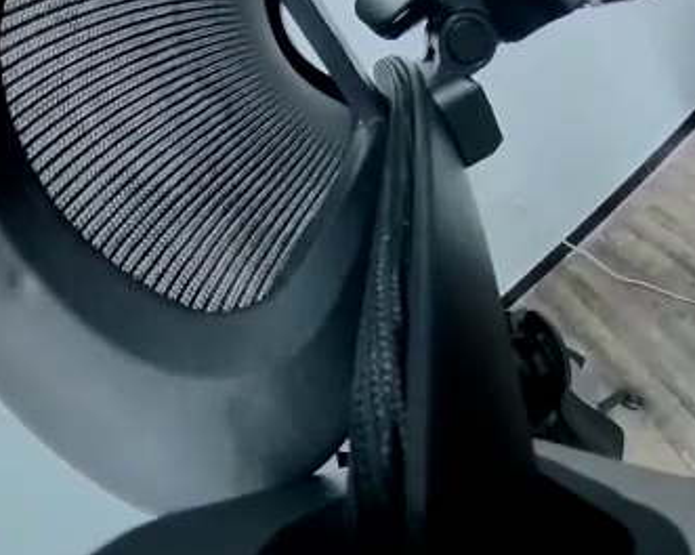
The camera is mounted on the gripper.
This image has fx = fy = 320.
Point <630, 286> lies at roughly 689 millimeters from the camera.
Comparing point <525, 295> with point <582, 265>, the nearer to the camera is point <582, 265>.
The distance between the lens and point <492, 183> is 841 millimeters.
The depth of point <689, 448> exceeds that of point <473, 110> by 225 millimeters.
